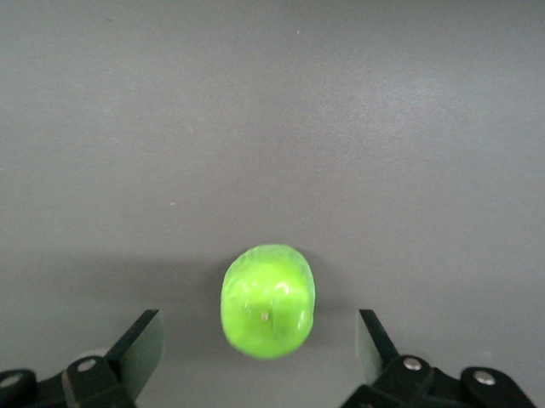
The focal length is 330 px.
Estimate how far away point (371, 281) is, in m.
0.272
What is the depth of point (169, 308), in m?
0.277
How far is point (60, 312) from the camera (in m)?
0.281
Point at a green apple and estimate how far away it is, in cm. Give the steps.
Position in the image: (267, 291)
Opposite edges: (220, 302), (313, 302)
Size in the image = 313 - 220 = 93 px
Real size ~ 6.0 cm
Depth = focal length * real size / size in the image = 330 * 6.0 / 93 = 21.3 cm
